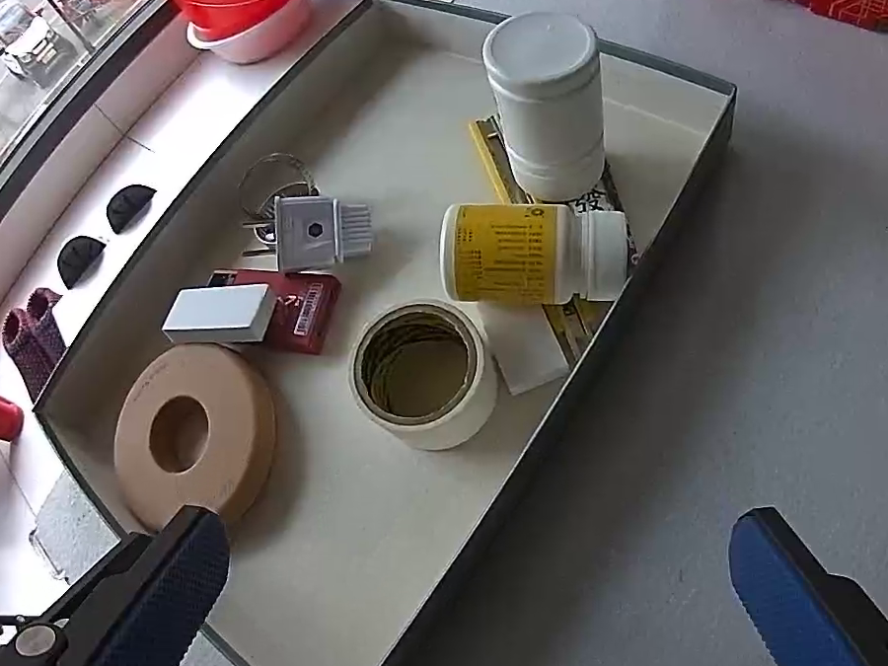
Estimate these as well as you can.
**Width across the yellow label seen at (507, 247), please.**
3.3 cm

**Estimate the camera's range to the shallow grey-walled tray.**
21.5 cm

